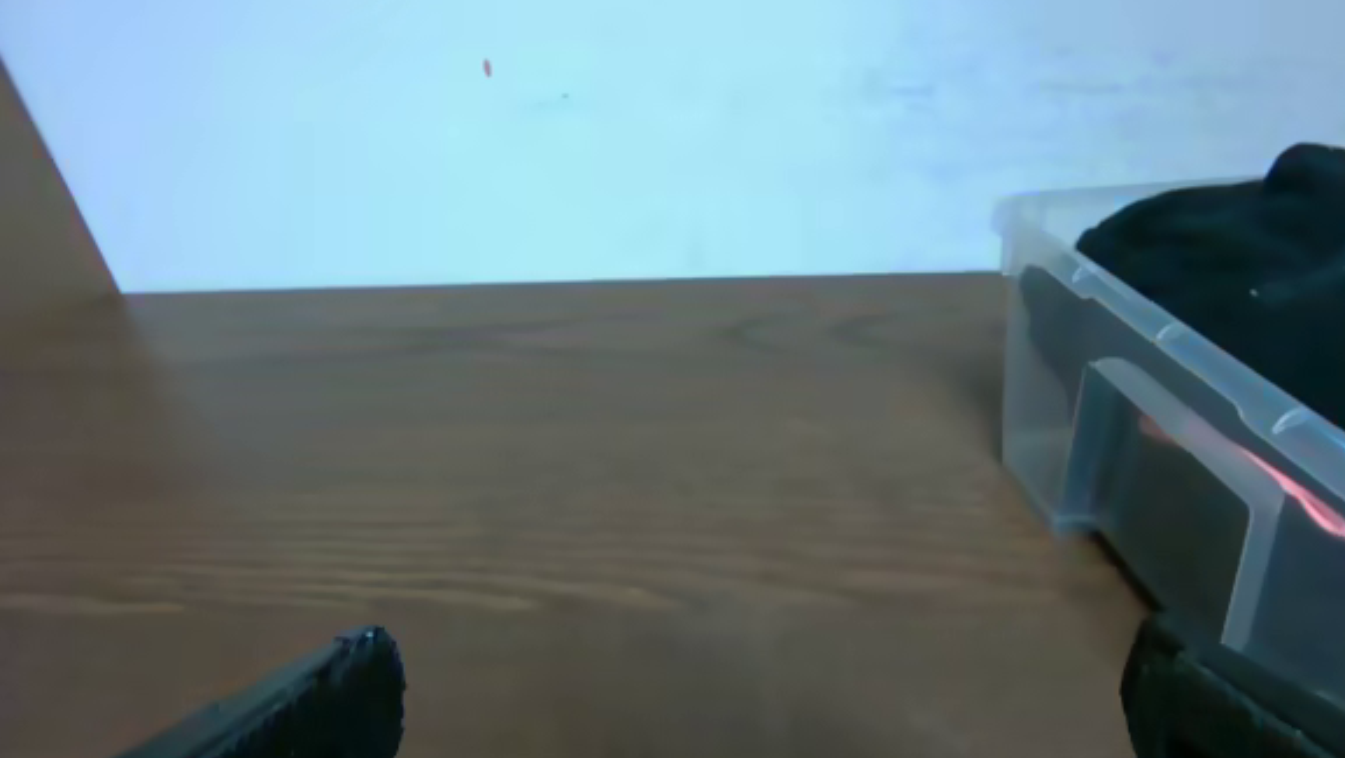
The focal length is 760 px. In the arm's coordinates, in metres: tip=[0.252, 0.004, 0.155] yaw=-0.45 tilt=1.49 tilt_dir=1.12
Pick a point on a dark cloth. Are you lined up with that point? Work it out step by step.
Dark cloth: at (1329, 285)
Going straight down, the gripper lands: below the image
Error right in the image ≈ 0.201 m
Error up in the image ≈ 0.177 m
Image right, in the arm's axes = (cos(yaw), sin(yaw)) = (cos(-0.45), sin(-0.45)) = (0.900, -0.435)
Image up, in the arm's axes = (-sin(yaw), cos(yaw)) = (0.435, 0.900)
Move = error right × image right + error up × image up = 0.201 × (0.900, -0.435) + 0.177 × (0.435, 0.900) = (0.258, 0.072) m
New position = tip + move = (0.252, 0.004) + (0.258, 0.072) = (0.510, 0.076) m
Length of the move = √(0.258² + 0.072²) = 0.268 m
Lined up (within 0.02 m)? 0.268 ≥ 0.02, so no
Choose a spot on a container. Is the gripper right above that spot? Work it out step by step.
Container: at (1283, 539)
Going straight down, the gripper lands: below the image
Error right in the image ≈ 0.148 m
Error up in the image ≈ 0.092 m
Image right, in the arm's axes = (cos(yaw), sin(yaw)) = (cos(-0.45), sin(-0.45)) = (0.900, -0.435)
Image up, in the arm's axes = (-sin(yaw), cos(yaw)) = (0.435, 0.900)
Move = error right × image right + error up × image up = 0.148 × (0.900, -0.435) + 0.092 × (0.435, 0.900) = (0.173, 0.018) m
New position = tip + move = (0.252, 0.004) + (0.173, 0.018) = (0.425, 0.022) m
Length of the move = √(0.173² + 0.018²) = 0.174 m
Lined up (within 0.02 m)? 0.174 ≥ 0.02, so no
